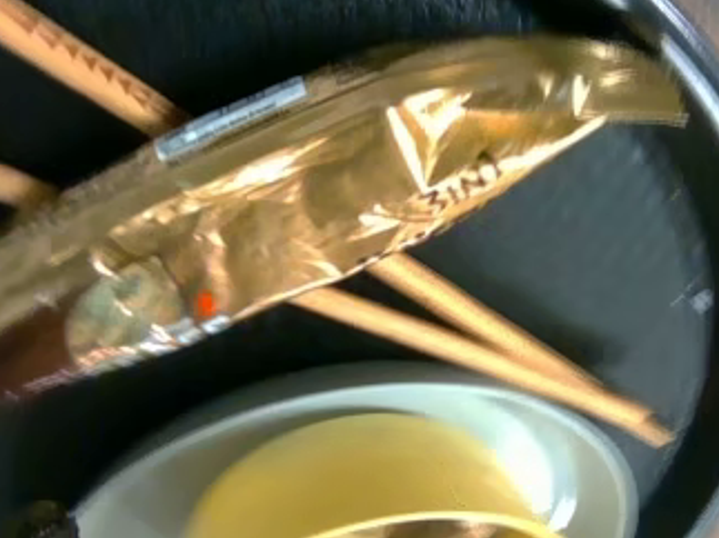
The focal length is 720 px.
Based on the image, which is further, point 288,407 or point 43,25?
point 288,407

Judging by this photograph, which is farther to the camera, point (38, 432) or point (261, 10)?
point (38, 432)

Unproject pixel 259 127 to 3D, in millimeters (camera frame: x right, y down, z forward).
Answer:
(-17, -25, 130)

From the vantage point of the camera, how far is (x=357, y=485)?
0.559ft

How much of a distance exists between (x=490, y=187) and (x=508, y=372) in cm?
7.3

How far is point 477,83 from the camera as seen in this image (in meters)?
0.13

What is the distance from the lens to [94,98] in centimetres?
14.0

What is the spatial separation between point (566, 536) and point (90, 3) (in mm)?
217

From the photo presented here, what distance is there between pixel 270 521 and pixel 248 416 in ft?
0.09

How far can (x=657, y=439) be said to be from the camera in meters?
0.24

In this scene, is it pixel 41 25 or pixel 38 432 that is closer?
pixel 41 25

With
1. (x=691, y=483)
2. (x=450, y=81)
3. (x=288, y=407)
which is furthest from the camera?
(x=691, y=483)

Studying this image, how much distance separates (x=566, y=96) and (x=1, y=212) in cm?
11.7

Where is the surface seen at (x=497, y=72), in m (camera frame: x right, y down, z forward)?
(0.026, -0.036, 0.132)

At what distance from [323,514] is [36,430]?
81 mm

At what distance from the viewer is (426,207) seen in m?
0.14

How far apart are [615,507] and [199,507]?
13.6 cm

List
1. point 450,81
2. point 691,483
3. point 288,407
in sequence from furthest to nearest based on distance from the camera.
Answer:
point 691,483 > point 288,407 > point 450,81

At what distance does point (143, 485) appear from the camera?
0.20 meters

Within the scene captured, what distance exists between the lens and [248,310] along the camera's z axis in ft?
0.48

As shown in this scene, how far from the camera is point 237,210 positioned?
0.443 feet

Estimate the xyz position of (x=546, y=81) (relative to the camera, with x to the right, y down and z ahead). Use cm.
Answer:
(3.5, -3.5, 13.4)

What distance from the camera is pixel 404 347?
7.61 inches
